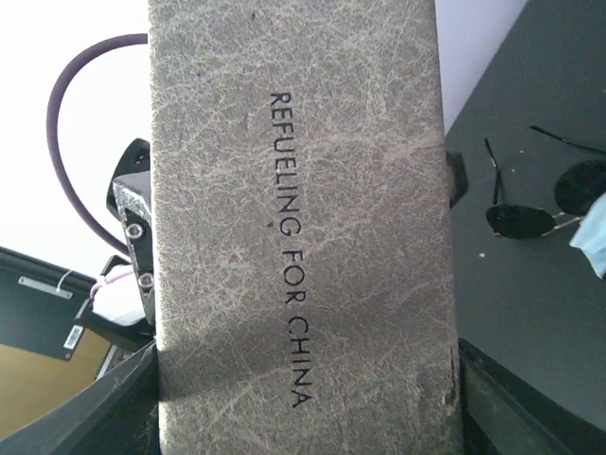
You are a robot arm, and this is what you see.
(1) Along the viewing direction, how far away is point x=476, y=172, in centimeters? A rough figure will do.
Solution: ~53 cm
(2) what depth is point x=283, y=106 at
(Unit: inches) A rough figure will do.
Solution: ~3 in
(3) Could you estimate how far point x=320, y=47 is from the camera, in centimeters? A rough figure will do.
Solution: ~8 cm
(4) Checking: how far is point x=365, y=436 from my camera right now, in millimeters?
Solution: ~76 mm
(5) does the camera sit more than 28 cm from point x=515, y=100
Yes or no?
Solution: yes
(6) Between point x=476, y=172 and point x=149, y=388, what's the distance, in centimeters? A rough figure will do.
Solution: ~55 cm
